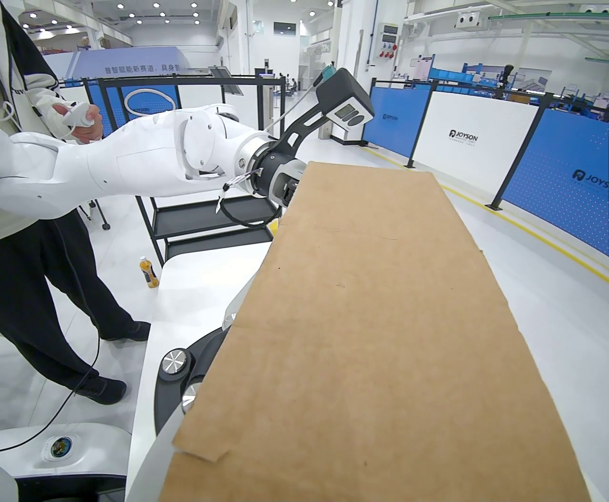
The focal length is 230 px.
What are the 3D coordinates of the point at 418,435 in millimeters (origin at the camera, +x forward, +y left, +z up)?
(41, -24, -35)

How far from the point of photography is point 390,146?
3.660 m

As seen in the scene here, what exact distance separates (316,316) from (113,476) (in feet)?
2.711

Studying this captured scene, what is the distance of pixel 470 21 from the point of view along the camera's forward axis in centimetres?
364.6

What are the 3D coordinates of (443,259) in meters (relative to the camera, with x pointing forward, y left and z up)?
(0.074, -0.051, -0.004)

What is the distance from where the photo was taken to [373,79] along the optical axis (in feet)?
11.293

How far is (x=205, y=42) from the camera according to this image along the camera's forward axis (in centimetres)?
445.2

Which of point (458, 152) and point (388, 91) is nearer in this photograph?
point (458, 152)

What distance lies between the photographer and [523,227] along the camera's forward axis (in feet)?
6.862

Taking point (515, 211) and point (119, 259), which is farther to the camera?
point (515, 211)

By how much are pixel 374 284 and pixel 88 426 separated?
0.904 m

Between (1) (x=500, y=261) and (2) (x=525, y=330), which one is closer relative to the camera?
(2) (x=525, y=330)

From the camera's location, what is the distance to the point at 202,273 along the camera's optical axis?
0.566 meters

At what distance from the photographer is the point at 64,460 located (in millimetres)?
498

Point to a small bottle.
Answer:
(151,272)

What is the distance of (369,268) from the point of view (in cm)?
7.3

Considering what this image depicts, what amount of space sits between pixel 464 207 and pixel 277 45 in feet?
14.845

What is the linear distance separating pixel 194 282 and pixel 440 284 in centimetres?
55.1

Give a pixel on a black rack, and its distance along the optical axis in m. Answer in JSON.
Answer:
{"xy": [189, 227], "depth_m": 1.205}
